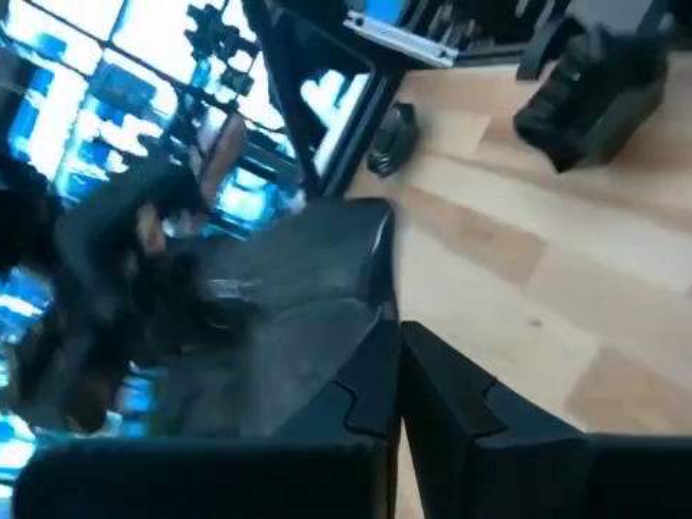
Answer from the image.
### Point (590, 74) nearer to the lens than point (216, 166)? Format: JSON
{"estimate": true}

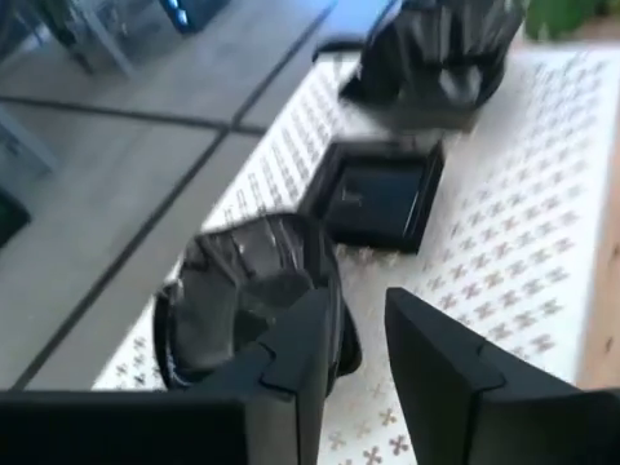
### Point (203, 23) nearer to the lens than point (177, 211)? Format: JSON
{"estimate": false}

